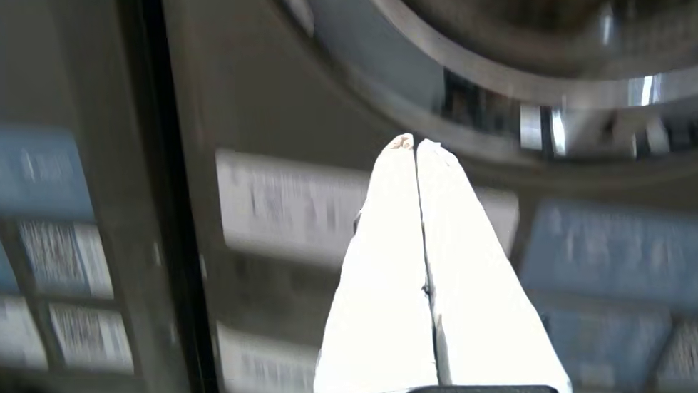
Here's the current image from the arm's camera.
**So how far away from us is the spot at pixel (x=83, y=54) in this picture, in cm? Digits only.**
43.3

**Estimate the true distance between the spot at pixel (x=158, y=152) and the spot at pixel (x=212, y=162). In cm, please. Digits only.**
10.3

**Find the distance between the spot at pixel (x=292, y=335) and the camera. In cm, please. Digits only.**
54.7

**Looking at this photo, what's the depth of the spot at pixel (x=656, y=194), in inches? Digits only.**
14.9

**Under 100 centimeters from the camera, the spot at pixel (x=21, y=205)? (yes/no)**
yes

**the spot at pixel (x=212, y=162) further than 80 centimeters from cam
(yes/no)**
no

